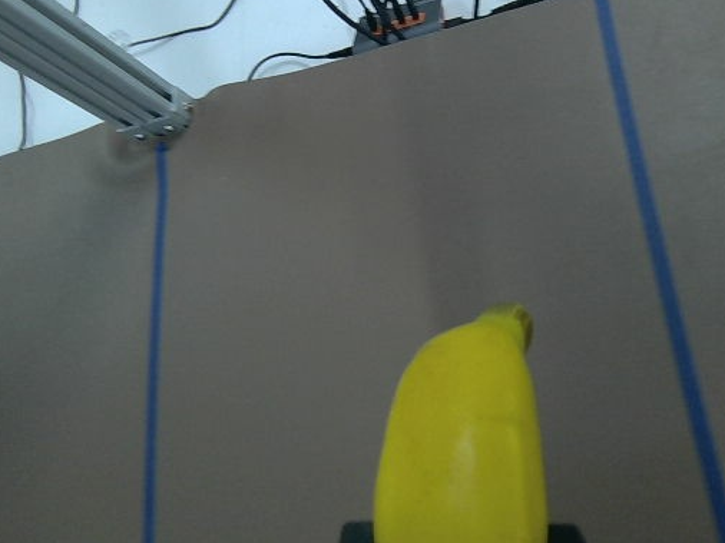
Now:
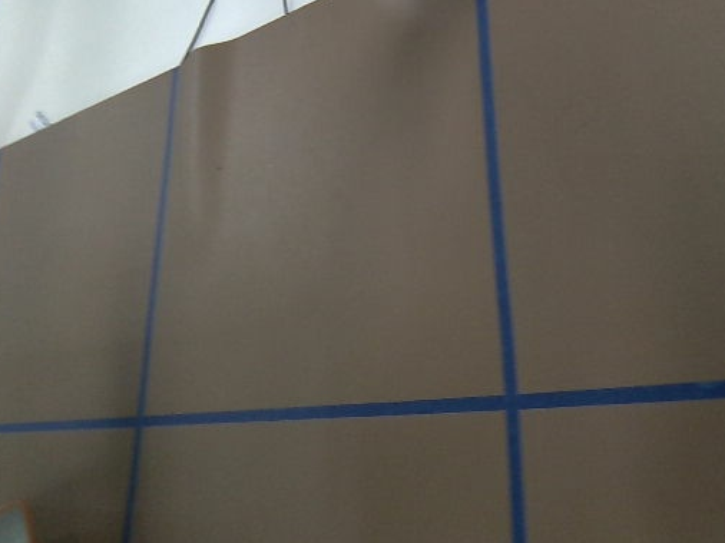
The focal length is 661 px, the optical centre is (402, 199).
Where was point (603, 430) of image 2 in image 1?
out of view
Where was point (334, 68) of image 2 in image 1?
[27, 223]
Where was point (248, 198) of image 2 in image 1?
out of view
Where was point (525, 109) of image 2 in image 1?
[177, 298]
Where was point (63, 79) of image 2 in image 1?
out of view
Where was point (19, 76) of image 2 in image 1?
out of view
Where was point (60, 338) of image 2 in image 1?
out of view
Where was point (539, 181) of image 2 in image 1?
[178, 371]
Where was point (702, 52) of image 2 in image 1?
[315, 271]
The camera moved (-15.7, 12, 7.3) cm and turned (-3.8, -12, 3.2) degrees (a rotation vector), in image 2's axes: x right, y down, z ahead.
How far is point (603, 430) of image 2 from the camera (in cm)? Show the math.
Match in image 1: out of view, so can't triangulate
Depth ≈ 41.4 cm
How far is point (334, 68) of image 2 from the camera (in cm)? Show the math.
Match in image 1: (27, 223)
Lens distortion: small
Corrected for the turn = (27, 223) rotated by (3.8, 12, -3.2) degrees = (194, 194)
Parallax in x = 194 - 334 = -140 px
Pixels from centre = 194 - 402 = -208 px
Depth = (focal length · move right - pixels from centre · move ahead) / parallax = (661 · (-15.7) - (-208) · 7.3) / (-140) = (-10377.7 - (-1518.4)) / (-140) = -8859.3 / (-140) = 63.3 cm
